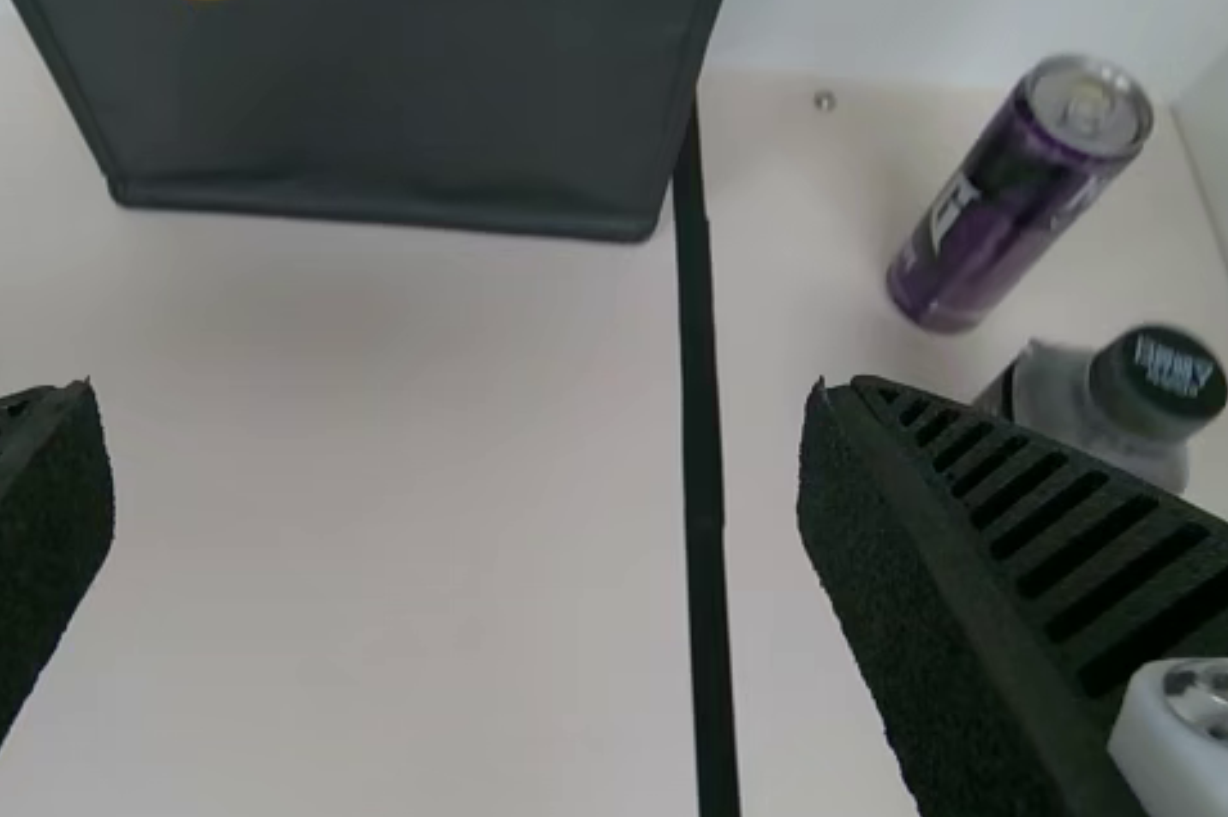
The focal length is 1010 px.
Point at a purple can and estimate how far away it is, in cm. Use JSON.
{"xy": [1077, 114], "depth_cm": 41.8}
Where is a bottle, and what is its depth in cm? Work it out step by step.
Pixel: (1129, 402)
Endpoints: (1029, 347), (1203, 423)
Size in pixels = sqrt((1203 - 1029)**2 + (423 - 347)**2) = 190 px
Physical size ~ 7.0 cm
Depth = focal length * physical size / size in pixels = 1010 * 7.0 / 190 = 37.2 cm
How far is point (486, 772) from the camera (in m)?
0.419
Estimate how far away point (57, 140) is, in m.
0.557
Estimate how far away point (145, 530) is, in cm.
45.7
